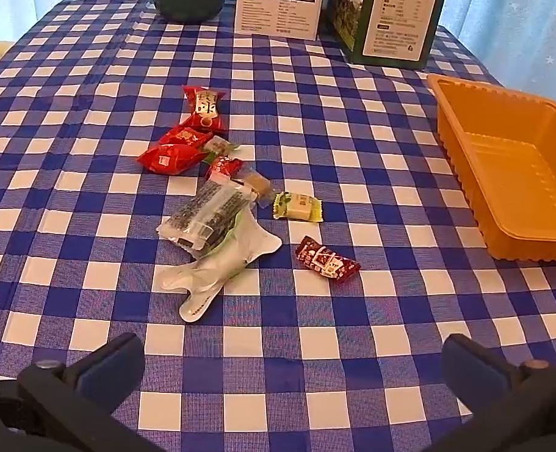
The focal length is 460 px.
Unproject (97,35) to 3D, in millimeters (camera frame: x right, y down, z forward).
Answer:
(-286, -298, 635)

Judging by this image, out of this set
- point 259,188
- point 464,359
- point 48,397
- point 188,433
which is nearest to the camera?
point 48,397

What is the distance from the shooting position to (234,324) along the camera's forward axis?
1.081 ft

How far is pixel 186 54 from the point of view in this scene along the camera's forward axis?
611 mm

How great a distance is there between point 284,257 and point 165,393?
151 mm

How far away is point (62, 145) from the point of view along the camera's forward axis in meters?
0.445

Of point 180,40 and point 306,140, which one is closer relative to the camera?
point 306,140

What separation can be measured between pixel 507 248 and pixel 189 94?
0.368 m

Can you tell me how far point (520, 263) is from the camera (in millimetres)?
404

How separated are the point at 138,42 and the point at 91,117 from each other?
0.672 ft

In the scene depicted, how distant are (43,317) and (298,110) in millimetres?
367

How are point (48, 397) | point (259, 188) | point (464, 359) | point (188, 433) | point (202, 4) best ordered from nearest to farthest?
1. point (48, 397)
2. point (464, 359)
3. point (188, 433)
4. point (259, 188)
5. point (202, 4)

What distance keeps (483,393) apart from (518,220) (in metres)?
0.412

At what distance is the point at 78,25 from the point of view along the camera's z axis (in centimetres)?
66.3

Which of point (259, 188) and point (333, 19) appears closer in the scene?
point (259, 188)

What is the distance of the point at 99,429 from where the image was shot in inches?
2.68

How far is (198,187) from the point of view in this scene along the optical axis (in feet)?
1.398

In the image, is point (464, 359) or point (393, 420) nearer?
point (464, 359)

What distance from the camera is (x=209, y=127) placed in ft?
1.574

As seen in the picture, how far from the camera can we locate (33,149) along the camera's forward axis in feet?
1.434

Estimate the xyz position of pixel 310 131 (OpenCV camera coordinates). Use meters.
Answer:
(0.037, -0.108, 0.509)

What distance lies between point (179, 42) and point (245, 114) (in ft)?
0.714

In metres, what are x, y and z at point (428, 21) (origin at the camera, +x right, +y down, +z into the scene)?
(0.220, -0.304, 0.601)
